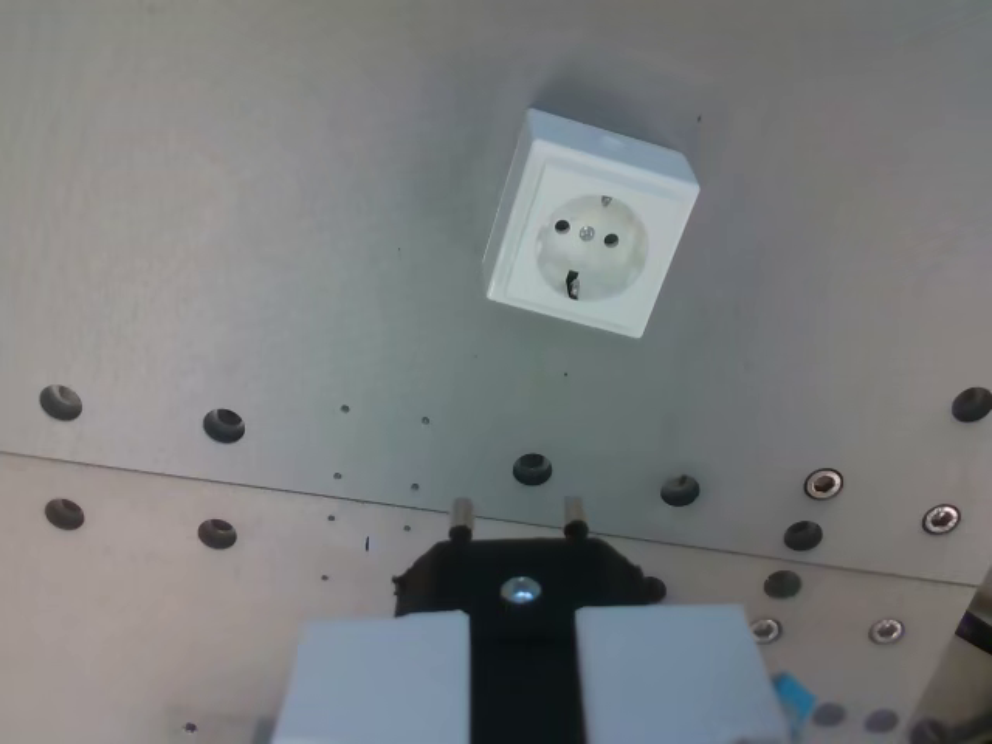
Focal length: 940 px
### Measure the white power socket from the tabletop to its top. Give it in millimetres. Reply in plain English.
I'd say 52 mm.

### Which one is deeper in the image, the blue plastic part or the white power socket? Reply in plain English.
That would be the blue plastic part.

